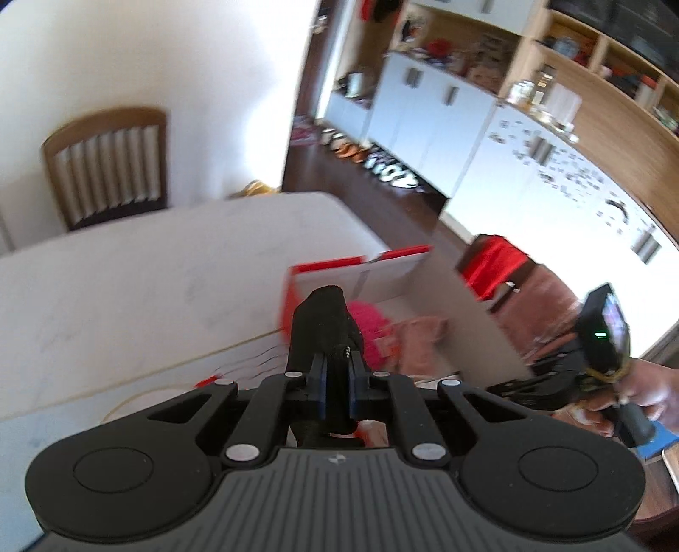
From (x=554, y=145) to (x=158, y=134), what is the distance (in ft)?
6.17

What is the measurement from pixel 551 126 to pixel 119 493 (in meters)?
2.15

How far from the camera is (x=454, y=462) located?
0.06 meters

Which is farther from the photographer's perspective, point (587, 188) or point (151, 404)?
point (587, 188)

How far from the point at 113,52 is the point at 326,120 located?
2.50 meters

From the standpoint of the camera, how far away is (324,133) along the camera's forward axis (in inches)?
103.85

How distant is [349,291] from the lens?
406 millimetres

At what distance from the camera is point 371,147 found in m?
2.56

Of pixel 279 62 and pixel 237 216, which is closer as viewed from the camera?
pixel 237 216

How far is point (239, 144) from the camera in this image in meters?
1.18

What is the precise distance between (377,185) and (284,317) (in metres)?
2.15

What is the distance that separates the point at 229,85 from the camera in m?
0.96

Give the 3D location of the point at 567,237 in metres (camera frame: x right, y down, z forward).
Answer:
(1.304, -0.243, 1.445)

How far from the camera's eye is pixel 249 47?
88.6 cm

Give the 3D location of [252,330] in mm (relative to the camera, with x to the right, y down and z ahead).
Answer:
(-107, 63, 390)

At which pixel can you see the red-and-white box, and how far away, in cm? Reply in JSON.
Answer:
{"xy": [382, 262], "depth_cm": 39.0}

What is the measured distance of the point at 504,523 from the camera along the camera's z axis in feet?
0.12

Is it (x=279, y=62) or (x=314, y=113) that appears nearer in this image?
(x=279, y=62)

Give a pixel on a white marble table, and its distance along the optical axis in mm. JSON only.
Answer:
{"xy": [127, 288], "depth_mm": 375}

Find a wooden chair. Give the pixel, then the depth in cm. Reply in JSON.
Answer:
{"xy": [107, 165], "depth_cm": 81.8}
